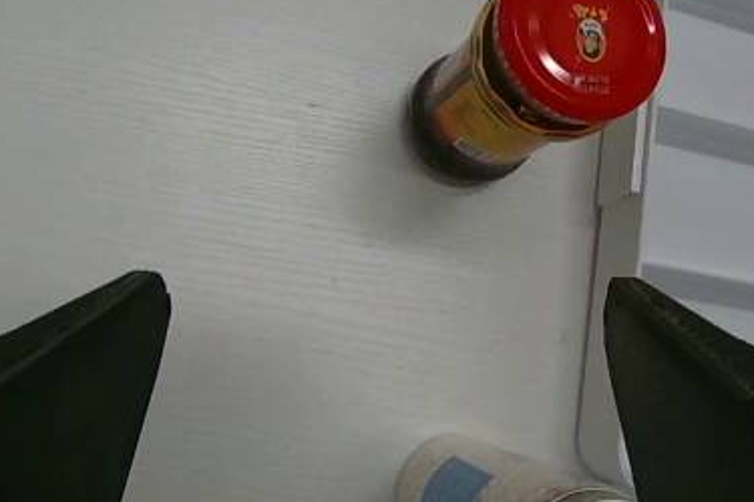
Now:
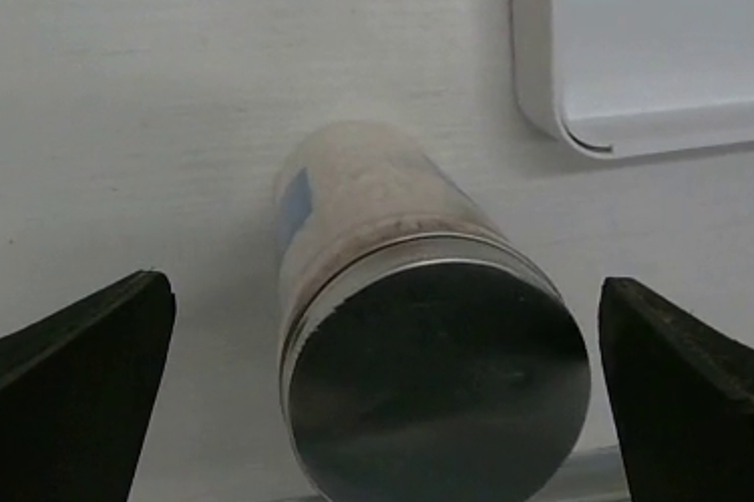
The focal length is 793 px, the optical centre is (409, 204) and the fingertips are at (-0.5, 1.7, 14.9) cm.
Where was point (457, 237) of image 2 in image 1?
[591, 491]
